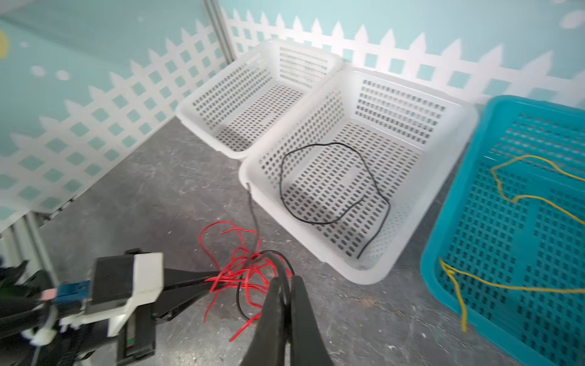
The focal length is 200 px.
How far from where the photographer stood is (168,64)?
0.65 m

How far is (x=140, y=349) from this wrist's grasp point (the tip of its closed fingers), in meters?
0.20

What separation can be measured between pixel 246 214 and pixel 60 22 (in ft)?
1.86

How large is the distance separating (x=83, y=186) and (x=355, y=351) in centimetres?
78.5

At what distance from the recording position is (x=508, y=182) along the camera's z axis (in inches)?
14.70

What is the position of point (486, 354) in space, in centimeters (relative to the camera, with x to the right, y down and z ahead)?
(25.8, 21.5, 26.6)

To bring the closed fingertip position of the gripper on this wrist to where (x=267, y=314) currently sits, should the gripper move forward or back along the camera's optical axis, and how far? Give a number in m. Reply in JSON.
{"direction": "back", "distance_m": 0.024}

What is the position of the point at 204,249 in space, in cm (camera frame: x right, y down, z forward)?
(-16.3, 13.1, 40.1)

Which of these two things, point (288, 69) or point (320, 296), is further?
point (288, 69)

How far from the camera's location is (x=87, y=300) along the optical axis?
0.477 feet

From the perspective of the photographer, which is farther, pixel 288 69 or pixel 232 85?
pixel 288 69

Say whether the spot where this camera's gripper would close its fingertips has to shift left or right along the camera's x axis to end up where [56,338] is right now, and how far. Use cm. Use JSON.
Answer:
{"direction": "left", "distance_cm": 20.8}

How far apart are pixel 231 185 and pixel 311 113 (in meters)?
0.23

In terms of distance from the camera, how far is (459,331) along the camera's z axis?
281 millimetres

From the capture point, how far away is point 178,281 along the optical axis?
0.23 meters

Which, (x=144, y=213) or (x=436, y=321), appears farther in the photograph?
(x=144, y=213)

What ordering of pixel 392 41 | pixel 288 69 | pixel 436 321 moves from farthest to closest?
pixel 288 69 → pixel 392 41 → pixel 436 321

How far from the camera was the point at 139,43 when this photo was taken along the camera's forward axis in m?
0.57

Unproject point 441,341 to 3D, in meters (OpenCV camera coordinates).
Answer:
(0.209, 0.209, 0.279)

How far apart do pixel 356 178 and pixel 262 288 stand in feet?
0.87

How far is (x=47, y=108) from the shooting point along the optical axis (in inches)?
18.99

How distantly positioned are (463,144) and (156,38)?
782mm

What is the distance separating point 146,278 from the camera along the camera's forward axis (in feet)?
0.55

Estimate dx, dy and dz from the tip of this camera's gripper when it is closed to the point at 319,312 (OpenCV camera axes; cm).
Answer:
(4.8, 14.5, 22.2)

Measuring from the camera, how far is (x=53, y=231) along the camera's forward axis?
18.98 inches

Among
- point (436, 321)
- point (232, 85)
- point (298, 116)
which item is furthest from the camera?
point (232, 85)

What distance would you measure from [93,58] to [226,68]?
1.067ft
